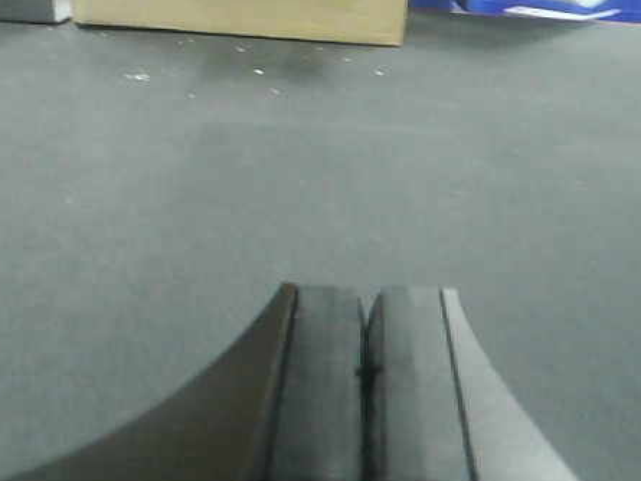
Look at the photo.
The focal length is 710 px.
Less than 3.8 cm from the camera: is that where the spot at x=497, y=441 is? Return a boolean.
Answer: False
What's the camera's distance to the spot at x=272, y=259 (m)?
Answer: About 0.420 m
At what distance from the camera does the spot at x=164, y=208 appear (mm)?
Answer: About 474 mm
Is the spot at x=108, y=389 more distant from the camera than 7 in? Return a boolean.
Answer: True
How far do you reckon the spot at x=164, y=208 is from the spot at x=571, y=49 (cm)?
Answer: About 79.0 cm
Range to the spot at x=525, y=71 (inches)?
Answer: About 35.4 in
